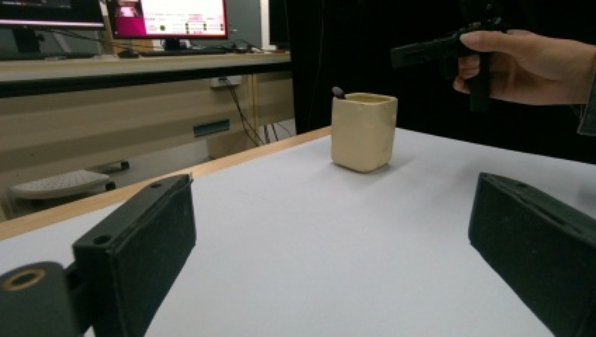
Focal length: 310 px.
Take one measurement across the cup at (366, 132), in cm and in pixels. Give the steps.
Physical size ~ 9.6 cm
Edge pixels: (332, 132), (394, 132)
Size in the image = 394 - 332 = 62 px
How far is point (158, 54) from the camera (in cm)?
151.6
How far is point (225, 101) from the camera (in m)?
1.61
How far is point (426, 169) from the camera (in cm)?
49.0
